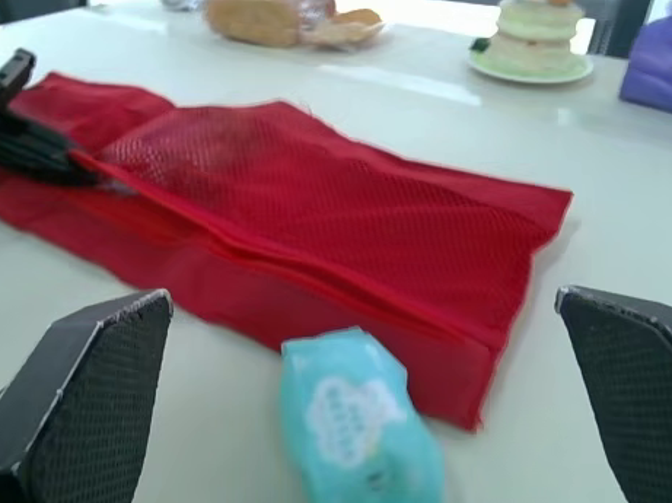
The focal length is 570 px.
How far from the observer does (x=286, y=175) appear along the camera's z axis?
0.355 meters

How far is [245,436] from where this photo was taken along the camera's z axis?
208 millimetres

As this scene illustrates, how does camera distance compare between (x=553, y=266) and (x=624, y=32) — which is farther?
(x=624, y=32)

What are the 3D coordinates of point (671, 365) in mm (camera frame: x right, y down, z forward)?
(43, 15, 74)

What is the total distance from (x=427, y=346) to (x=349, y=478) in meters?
0.081

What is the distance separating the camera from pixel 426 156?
409 millimetres

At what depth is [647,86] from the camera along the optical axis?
50.0 cm

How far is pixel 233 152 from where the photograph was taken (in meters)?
0.369

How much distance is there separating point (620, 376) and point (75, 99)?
1.491 feet

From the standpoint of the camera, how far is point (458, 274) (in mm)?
284

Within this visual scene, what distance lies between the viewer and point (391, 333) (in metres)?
0.249

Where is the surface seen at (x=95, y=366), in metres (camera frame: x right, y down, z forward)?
(-0.030, 0.014, 0.069)

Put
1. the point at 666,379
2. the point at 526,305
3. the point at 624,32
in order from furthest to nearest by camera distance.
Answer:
1. the point at 624,32
2. the point at 526,305
3. the point at 666,379

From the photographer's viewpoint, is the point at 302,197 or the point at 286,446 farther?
the point at 302,197

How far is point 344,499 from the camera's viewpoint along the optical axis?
172 mm

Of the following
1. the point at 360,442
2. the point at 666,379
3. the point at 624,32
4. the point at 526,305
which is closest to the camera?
the point at 666,379

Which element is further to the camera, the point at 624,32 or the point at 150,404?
the point at 624,32

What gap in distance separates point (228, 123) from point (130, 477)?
0.340m

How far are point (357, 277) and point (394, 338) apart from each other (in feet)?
0.132

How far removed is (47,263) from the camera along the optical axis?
29.7 cm

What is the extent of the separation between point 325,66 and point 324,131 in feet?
0.652

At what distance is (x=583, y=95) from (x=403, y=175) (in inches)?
10.77

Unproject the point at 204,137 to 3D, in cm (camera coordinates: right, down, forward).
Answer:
(-8.9, -7.7, 37.9)
